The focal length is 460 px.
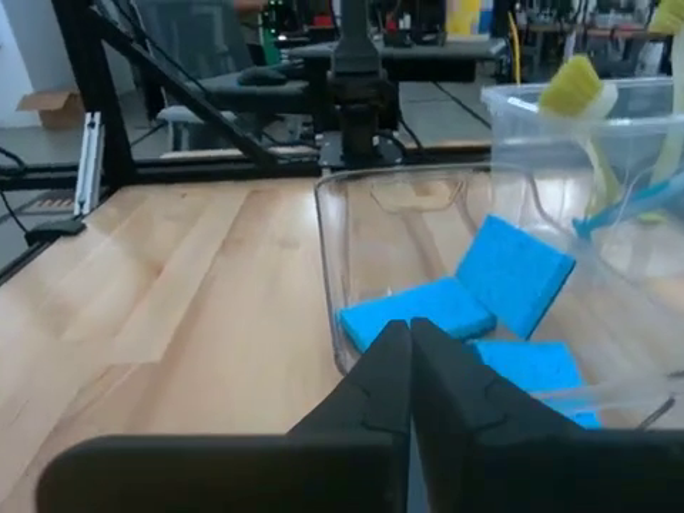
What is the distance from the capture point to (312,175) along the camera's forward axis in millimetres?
702

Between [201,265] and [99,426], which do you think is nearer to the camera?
[99,426]

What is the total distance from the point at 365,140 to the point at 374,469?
67.7 cm

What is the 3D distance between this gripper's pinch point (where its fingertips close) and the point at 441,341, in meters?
0.019

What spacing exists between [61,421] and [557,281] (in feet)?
1.073

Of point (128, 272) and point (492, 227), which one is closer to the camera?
point (492, 227)

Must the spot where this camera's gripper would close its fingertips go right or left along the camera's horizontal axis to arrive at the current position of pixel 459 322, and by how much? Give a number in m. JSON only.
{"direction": "right", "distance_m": 0.068}

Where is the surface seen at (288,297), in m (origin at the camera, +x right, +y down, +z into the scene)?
(-0.046, 0.036, 0.408)

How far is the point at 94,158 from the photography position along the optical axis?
2.124 feet

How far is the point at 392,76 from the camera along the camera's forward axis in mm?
984

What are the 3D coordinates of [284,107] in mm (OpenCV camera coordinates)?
(-135, -354, 1105)

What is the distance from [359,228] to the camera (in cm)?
52.9

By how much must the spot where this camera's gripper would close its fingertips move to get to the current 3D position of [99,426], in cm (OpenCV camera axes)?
(-16.5, 8.5, 18.0)

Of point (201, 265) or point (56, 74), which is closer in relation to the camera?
point (201, 265)

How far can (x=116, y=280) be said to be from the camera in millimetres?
454

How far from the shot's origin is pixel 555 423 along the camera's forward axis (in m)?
0.059

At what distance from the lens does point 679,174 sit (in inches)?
14.15

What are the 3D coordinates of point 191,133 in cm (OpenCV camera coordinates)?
(-46.8, -38.6, 147.1)

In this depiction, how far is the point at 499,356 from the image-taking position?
286 mm

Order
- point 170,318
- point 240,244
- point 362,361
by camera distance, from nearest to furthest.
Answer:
point 362,361 < point 170,318 < point 240,244

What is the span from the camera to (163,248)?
20.06 inches

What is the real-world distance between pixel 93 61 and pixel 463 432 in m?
0.720

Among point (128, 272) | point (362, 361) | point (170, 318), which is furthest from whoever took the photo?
point (128, 272)

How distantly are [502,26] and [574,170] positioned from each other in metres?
1.098

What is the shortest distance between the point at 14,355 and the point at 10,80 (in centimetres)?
563.2

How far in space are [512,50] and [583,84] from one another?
1.092 meters

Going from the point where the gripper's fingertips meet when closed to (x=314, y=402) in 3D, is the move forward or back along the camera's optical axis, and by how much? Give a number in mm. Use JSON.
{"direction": "forward", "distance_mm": 187}
